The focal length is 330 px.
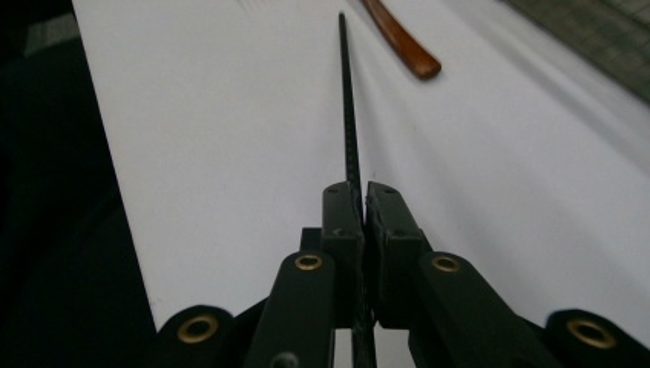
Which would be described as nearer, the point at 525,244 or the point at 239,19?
the point at 525,244

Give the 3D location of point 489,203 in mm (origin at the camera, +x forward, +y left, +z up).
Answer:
(154, -76, -9)

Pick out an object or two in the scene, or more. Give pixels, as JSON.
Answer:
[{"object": "thin black chopstick", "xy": [348, 115]}]

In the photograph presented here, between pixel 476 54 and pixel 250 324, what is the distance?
198 mm

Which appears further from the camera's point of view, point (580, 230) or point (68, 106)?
point (68, 106)

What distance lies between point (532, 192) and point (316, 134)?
10.9cm

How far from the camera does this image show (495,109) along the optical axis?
177 mm

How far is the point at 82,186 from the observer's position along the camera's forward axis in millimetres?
293

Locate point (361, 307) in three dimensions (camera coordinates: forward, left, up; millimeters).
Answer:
(77, -8, -29)

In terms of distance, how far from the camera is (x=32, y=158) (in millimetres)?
293

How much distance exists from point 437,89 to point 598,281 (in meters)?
0.117

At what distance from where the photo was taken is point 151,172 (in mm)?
184

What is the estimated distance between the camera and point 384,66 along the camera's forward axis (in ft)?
0.657

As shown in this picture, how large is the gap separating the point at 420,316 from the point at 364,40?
189 mm

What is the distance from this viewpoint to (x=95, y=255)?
26.3 centimetres

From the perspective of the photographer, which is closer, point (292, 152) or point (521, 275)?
point (521, 275)

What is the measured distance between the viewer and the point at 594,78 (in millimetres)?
179

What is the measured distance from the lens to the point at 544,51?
7.56 inches
